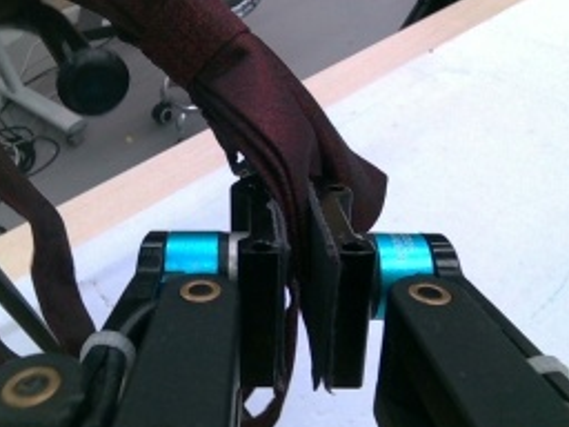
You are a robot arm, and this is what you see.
i need the depth for the long strap seen at column 214, row 36
A rough figure will do. Answer in a sentence.
The distance between the lens and the long strap seen at column 214, row 36 is 9 centimeters.

From the camera, how far is the point at column 25, row 147? A rough figure will do. Answer in a sentence.
The estimated depth of the point at column 25, row 147 from the camera is 145 centimeters.

Depth reading at the point at column 474, row 267? A rough figure will do. Answer in a sentence.
The z-distance from the camera to the point at column 474, row 267 is 28 centimeters.

Which lies at a shorter distance from the camera: the point at column 325, row 203 or the point at column 498, row 116? Answer in a sentence.
Of the point at column 498, row 116 and the point at column 325, row 203, the one nearer the lens is the point at column 325, row 203.

